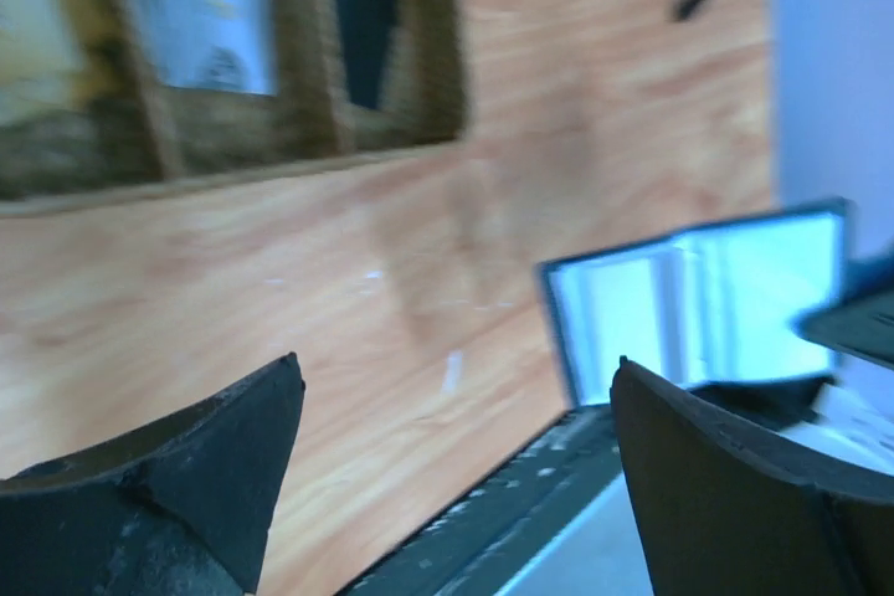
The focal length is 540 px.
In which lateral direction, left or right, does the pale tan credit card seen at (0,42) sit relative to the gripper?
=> In this image, the pale tan credit card seen at (0,42) sits on the gripper's left.
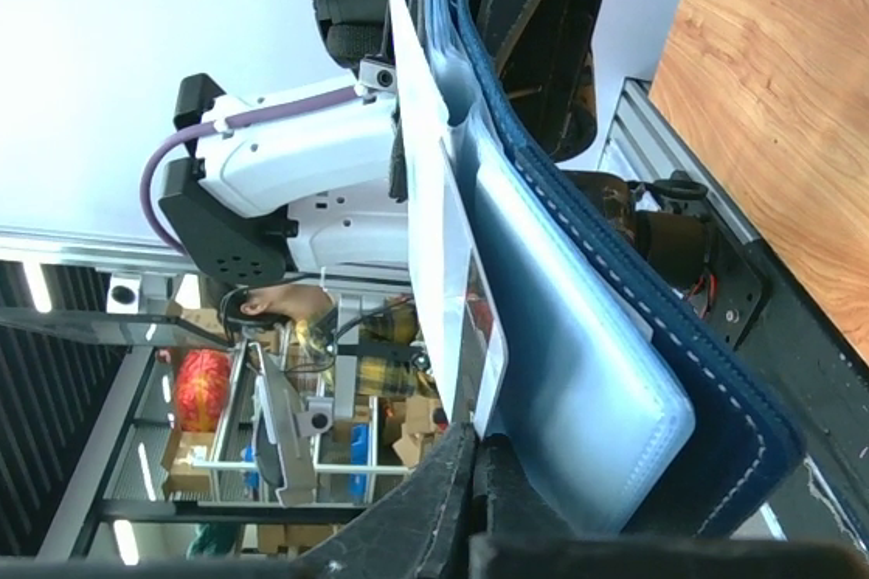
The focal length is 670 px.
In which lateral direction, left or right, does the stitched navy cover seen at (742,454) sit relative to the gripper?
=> In this image, the stitched navy cover sits on the gripper's right.
